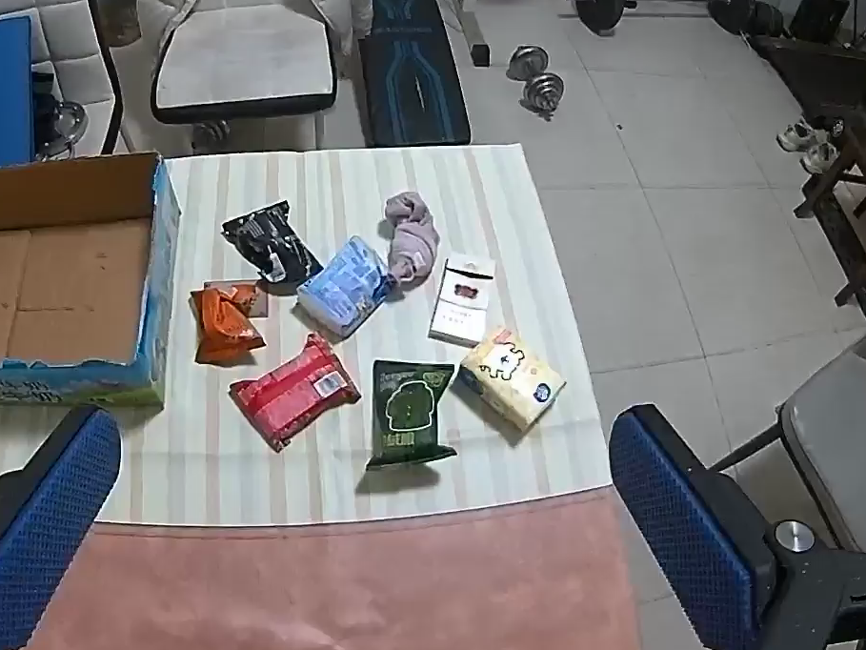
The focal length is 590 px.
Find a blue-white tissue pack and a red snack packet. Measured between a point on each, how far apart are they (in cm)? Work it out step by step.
Blue-white tissue pack: at (355, 278), depth: about 61.1 cm
Red snack packet: at (312, 382), depth: about 55.5 cm
Gap in the image plane: about 10.6 cm
Depth gap = 61.1 - 55.5 = 5.6 cm
Straight-line distance = sqrt(gap in the image plane^2 + depth gap^2) = sqrt(10.6^2 + 5.6^2) = 12.0 cm
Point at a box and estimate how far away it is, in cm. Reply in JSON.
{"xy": [32, 278], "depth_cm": 62.1}
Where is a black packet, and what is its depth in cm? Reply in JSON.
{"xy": [265, 235], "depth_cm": 65.4}
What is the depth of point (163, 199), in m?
0.577
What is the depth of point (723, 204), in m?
1.665
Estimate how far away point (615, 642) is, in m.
0.421
